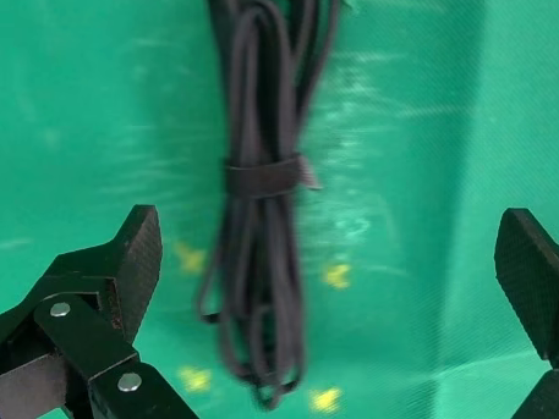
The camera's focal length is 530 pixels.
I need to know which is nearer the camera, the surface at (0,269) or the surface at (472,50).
the surface at (472,50)

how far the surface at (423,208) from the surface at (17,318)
approximately 5.8 inches

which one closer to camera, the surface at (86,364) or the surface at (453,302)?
the surface at (86,364)

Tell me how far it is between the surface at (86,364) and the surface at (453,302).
approximately 6.3 inches

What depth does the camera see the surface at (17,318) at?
approximately 4.3 inches

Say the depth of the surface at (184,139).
approximately 8.4 inches

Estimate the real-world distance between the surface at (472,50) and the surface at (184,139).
approximately 4.5 inches

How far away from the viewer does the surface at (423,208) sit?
approximately 8.1 inches

